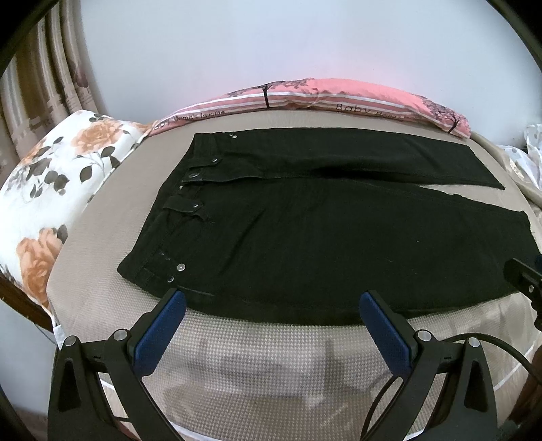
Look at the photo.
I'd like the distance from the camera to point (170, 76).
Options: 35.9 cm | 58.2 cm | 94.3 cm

58.2 cm

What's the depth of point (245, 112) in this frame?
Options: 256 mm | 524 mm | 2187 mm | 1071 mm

524 mm

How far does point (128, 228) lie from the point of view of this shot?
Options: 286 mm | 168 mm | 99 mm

286 mm

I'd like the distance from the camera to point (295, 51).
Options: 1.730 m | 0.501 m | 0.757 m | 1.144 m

0.501 m

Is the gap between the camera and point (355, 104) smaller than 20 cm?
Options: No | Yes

No

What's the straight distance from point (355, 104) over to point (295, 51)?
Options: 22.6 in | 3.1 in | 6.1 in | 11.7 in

11.7 in

